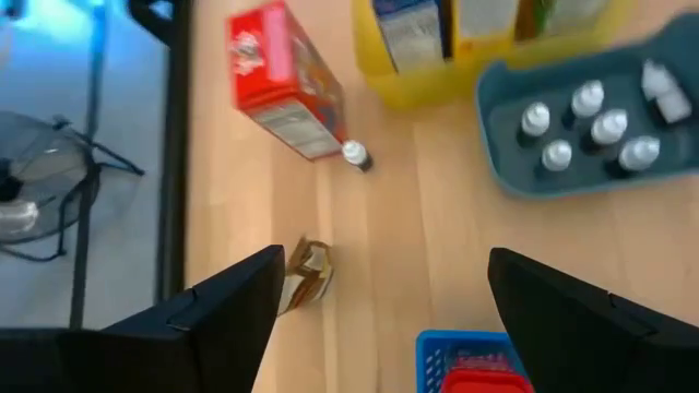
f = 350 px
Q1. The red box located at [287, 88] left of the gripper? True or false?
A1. true

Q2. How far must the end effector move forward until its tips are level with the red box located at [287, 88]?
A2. 13.5 centimetres

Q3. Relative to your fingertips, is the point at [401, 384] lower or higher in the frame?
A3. lower

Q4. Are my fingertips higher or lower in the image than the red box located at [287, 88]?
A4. lower

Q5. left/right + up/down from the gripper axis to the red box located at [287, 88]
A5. left by 5.1 centimetres, up by 4.5 centimetres

